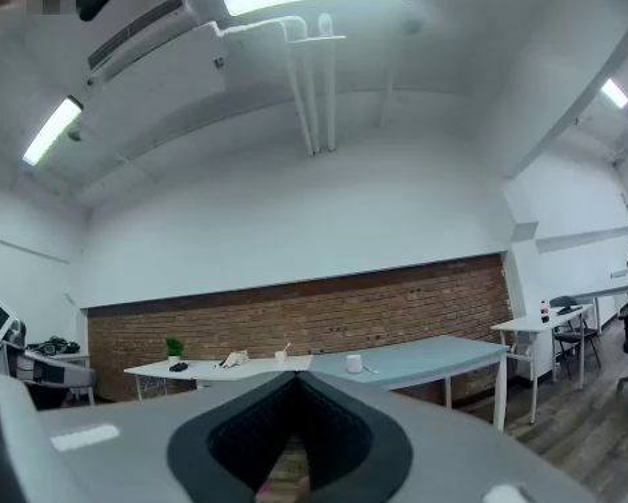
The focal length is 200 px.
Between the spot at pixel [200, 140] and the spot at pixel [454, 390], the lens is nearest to the spot at pixel [454, 390].
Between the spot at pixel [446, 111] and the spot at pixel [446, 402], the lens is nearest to the spot at pixel [446, 402].
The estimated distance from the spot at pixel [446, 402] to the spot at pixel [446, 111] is 2.9 meters.
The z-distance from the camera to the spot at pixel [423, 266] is 1.7 meters.
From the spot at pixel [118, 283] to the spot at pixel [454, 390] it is 3.8 meters.
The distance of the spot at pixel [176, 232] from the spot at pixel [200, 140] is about 1.1 meters.
